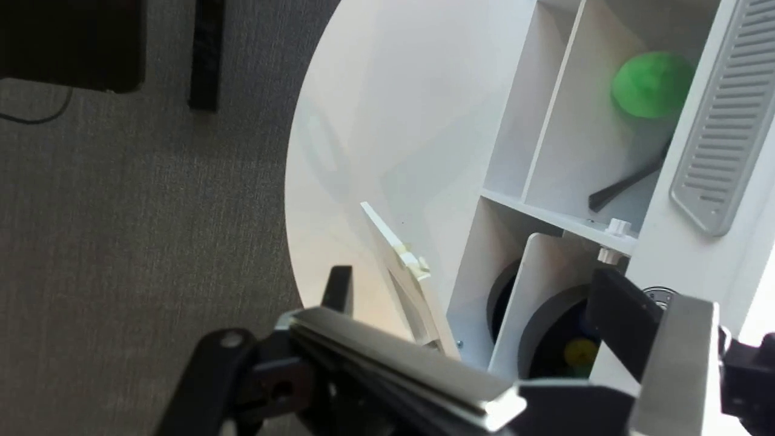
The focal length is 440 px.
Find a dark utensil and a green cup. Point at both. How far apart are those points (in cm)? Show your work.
Dark utensil: pixel (623, 184), depth ≈ 49.4 cm
Green cup: pixel (652, 85), depth ≈ 43.0 cm
Difference across the image ≈ 9.1 cm
Depth difference = 49.4 − 43.0 = 6.4 cm
Total distance = √(difference across the image² + depth difference²) = √(9.1² + 6.4²) = 11.1 cm
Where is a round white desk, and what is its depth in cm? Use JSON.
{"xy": [350, 109], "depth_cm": 57.6}
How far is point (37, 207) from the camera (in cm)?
120.3
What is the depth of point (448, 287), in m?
0.660
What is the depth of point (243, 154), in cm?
127.2
